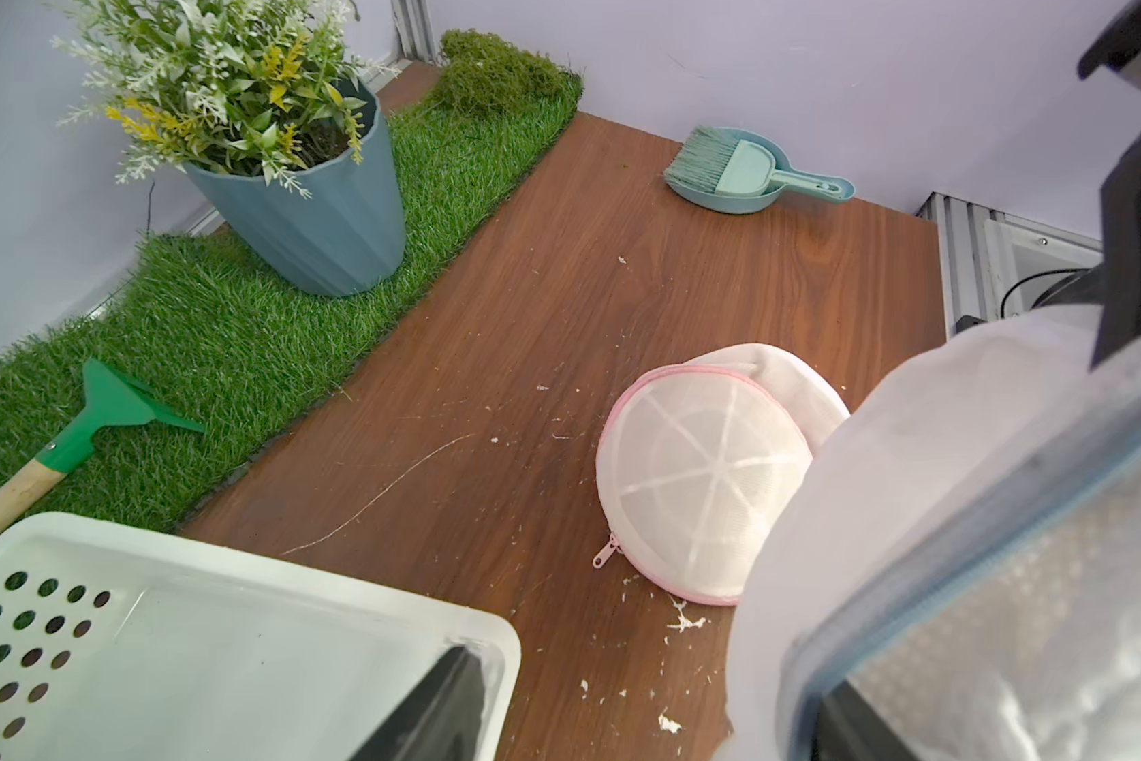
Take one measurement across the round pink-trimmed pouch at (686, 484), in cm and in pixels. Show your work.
Actual size ≈ 18.1 cm
Opposite edges: (637, 567), (769, 346)
Apparent size = √((769 - 637)² + (567 - 346)²) = 257 px
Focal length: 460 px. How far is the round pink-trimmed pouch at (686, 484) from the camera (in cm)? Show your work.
Depth = focal length · actual size / apparent size = 460 · 18.1 / 257 = 32.4 cm
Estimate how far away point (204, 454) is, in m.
0.319
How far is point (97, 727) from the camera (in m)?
0.246
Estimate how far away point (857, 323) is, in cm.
46.3
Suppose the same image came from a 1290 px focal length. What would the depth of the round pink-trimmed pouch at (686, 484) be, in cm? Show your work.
Depth = focal length · actual size / apparent size = 1290 · 18.1 / 257 = 90.9 cm
